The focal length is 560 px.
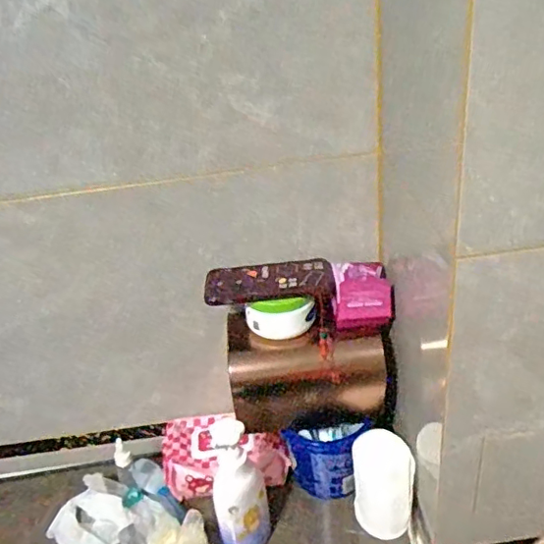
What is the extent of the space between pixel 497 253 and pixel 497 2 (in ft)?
0.634

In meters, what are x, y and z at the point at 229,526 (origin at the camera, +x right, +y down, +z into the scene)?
(-0.054, 0.321, 0.711)

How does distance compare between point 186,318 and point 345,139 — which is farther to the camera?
point 186,318

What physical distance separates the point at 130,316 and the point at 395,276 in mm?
377

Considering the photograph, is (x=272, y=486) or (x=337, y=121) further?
(x=272, y=486)

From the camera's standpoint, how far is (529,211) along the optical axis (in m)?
0.455

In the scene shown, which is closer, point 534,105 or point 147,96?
point 534,105

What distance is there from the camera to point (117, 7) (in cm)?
59.9

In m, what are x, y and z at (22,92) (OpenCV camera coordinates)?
(-0.280, -0.201, 0.634)

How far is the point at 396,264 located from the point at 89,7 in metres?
0.473

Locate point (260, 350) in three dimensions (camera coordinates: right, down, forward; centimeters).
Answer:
(-1.5, 10.5, 75.7)

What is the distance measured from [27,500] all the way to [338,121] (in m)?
0.789

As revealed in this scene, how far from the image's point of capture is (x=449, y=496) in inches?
24.08

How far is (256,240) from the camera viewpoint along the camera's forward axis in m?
0.752

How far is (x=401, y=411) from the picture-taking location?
774mm

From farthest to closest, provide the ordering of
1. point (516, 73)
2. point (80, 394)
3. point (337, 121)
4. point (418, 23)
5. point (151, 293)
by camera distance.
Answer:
point (80, 394) > point (151, 293) > point (337, 121) > point (418, 23) > point (516, 73)

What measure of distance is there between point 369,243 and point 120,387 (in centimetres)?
44.5

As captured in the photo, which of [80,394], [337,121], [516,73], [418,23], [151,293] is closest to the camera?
[516,73]

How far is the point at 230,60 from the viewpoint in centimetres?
63.5

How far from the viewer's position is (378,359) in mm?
721

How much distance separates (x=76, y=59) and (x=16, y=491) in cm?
71.6

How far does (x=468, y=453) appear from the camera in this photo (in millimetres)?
588

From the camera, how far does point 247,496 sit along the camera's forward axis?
27.91 inches
